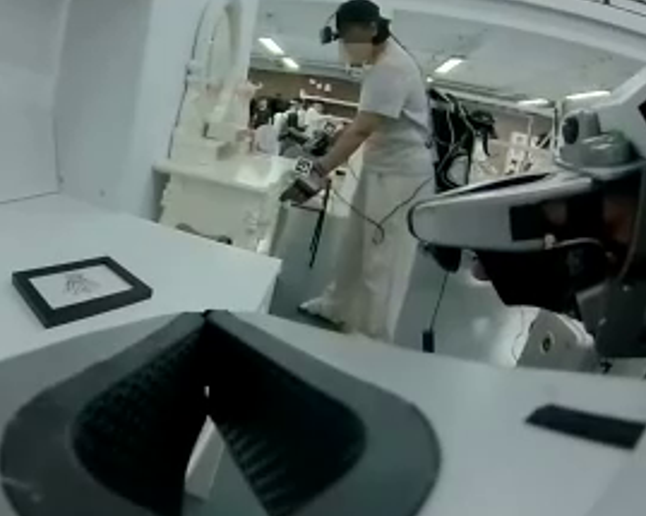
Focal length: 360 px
- Estimate the real-world distance between the surface at 464,22 and the surface at 34,262. I need it in m.
- 4.636 m
- The surface at 102,63 vs the surface at 464,22, which is nearer the lens?
- the surface at 102,63
- Tell me the distance from the viewpoint to the surface at 282,186. I need it in m.
- 1.620 m
- Tell which is farther away: the surface at 157,380 or the surface at 411,320.
- the surface at 411,320
- Measure the straight-line distance from the surface at 282,186 to the surface at 411,320. I need it in m.
- 1.360 m
- Which is closer to where the photo was taken from, the surface at 344,375 or the surface at 34,262?
- the surface at 344,375
